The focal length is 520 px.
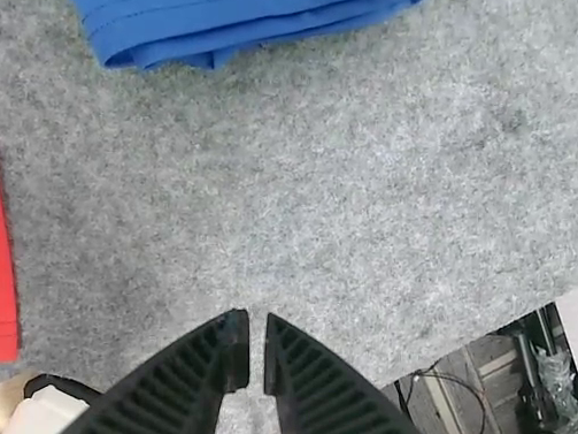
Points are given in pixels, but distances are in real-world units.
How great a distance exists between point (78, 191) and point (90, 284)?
4.4 cm

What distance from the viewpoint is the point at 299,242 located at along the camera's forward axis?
254 mm

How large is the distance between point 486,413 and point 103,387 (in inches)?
42.77

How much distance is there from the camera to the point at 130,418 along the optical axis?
0.297ft

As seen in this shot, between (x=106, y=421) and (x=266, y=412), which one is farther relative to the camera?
(x=266, y=412)

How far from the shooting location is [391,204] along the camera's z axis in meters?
0.259

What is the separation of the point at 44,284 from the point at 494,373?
1.088 metres

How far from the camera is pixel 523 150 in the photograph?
267 millimetres

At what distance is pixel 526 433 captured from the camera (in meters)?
1.143

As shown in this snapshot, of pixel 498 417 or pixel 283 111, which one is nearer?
pixel 283 111

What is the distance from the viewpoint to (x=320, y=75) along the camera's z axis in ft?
0.787

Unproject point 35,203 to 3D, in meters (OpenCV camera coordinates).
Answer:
(-0.112, -0.006, 0.227)

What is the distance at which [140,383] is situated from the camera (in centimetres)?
9.8

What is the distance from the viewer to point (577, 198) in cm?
27.9

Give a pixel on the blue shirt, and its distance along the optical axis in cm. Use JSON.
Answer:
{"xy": [249, 5], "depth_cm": 20.0}

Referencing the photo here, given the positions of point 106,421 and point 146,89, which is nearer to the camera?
point 106,421

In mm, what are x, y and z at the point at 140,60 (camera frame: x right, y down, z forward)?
(-55, -57, 192)

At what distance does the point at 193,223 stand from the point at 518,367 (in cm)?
108.5
